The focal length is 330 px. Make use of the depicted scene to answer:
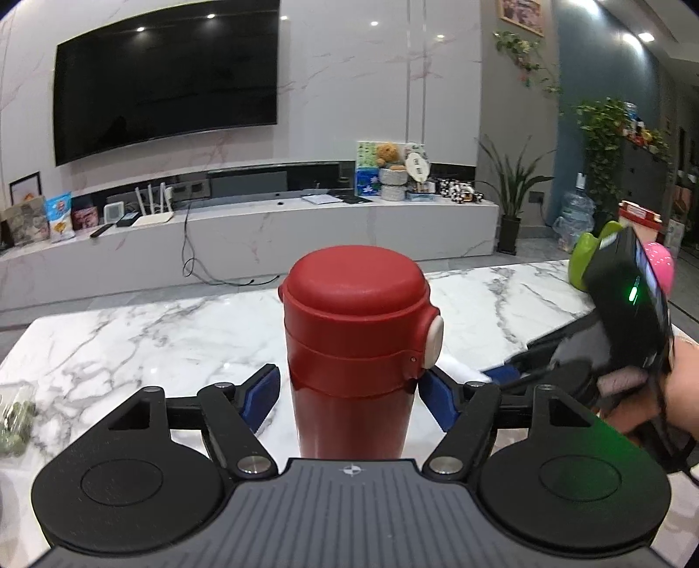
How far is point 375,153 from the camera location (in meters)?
1.582

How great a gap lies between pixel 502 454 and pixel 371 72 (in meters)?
1.795

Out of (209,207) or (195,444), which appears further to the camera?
(209,207)

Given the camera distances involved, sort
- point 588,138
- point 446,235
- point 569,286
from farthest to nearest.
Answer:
point 588,138, point 446,235, point 569,286

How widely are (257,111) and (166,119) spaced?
44.2 cm

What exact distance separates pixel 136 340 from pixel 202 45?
1.441m

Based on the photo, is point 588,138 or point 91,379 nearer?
point 91,379

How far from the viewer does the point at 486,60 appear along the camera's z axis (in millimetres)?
1506

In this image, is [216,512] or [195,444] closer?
[216,512]

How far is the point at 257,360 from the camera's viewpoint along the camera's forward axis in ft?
1.136

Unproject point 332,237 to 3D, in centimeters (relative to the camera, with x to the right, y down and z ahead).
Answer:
(-8.8, -25.3, 150.9)

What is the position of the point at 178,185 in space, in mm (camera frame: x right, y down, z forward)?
(-858, -532, 1405)

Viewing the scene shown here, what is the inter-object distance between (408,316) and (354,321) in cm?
2.0

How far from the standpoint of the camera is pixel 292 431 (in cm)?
26.2

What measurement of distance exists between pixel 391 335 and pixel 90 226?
6.195 ft

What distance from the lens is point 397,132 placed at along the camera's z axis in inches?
63.19

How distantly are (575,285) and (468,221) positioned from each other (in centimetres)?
121.7

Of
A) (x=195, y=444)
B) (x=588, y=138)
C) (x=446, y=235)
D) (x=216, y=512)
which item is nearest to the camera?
(x=216, y=512)

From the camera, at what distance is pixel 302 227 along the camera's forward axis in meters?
1.447

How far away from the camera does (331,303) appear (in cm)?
10.6

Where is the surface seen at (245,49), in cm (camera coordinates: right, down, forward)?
(-48.3, -111.3, 113.1)

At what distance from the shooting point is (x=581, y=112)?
66.70 inches

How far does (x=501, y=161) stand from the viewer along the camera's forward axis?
1825 mm
